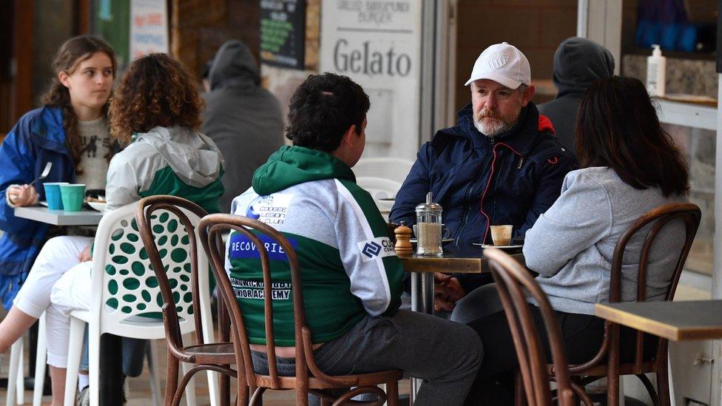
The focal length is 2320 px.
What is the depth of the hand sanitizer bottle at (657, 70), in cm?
1036.7
